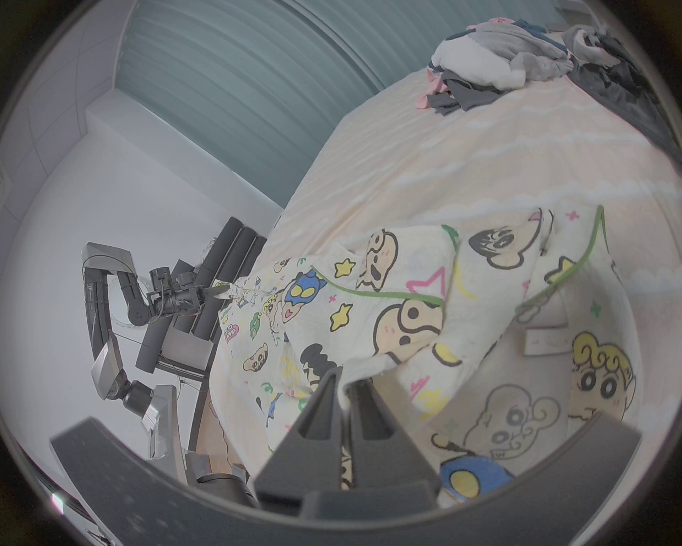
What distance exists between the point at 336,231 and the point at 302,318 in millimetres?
145

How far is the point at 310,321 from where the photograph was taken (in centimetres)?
16.1

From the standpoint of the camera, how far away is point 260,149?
4.836 feet

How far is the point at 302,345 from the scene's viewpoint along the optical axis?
0.493 feet

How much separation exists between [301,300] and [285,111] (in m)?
1.676

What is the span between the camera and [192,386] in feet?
4.358

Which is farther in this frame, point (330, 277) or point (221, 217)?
point (221, 217)

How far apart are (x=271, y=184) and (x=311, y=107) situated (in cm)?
96.3

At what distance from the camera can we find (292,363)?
0.158 metres

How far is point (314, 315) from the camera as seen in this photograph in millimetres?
163

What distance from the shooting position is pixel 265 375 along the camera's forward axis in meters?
0.191

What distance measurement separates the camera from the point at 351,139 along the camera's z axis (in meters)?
0.509

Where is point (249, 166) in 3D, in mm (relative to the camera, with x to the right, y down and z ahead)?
(-958, -1121, 1649)

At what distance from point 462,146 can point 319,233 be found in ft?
0.769

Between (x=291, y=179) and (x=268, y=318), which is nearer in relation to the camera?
(x=268, y=318)

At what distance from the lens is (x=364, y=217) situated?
0.230 m

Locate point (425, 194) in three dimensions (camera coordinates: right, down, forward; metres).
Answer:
(0.090, -0.083, 0.175)

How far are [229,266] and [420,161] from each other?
1848 mm

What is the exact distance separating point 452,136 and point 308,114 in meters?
1.490

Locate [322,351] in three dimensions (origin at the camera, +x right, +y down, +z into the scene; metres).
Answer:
(-0.014, 0.061, 0.136)

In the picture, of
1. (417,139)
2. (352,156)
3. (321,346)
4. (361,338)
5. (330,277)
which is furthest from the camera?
(352,156)

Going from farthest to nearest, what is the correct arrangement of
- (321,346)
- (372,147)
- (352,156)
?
(352,156) → (372,147) → (321,346)

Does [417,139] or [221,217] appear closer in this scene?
[417,139]
